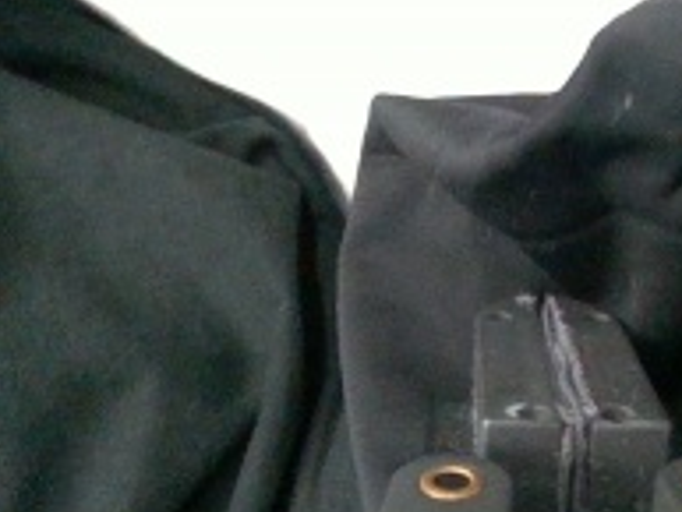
Q1. Depth of the garment at <33, 390> from the viewer? [cm]
A1. Approximately 25.2 cm.

Q2. The point at <143, 47> vs the point at <40, 248>, which is nearer the lens?
A2. The point at <40, 248> is nearer.

Q3. Camera-to-point at <330, 234> range? [cm]
A3. 28.0 cm.

Q4. Report the depth value at the point at <224, 503>. [cm]
A4. 25.9 cm or so.

Q5. i need the depth for the point at <68, 330>
[cm]
A5. 26.0 cm, roughly.

Q6. So how far away from us is the point at <189, 312> in this picture? [cm]
A6. 26.7 cm or so.

